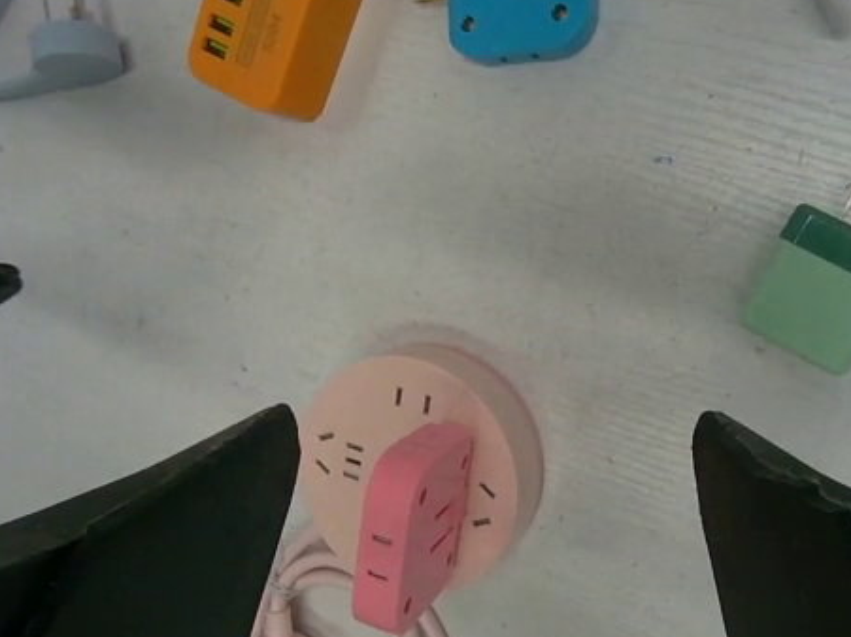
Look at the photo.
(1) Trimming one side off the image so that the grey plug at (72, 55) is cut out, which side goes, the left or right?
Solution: Left.
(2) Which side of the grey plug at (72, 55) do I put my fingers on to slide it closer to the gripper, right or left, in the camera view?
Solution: Left.
